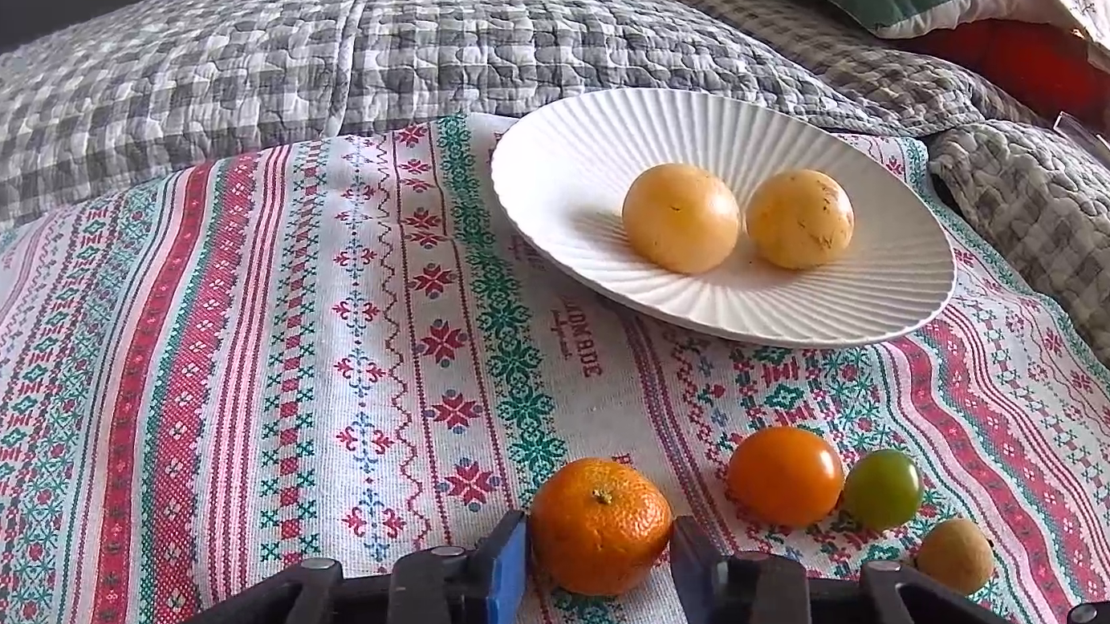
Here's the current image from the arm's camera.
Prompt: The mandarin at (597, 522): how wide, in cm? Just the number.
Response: 3.4

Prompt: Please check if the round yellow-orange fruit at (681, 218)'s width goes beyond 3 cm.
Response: yes

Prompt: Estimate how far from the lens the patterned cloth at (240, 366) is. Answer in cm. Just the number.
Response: 18.8

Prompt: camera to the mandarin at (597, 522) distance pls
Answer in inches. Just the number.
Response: 5.4

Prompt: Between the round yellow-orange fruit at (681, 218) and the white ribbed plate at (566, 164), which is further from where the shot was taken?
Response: white ribbed plate

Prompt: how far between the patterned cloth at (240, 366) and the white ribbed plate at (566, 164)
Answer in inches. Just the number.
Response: 6.6

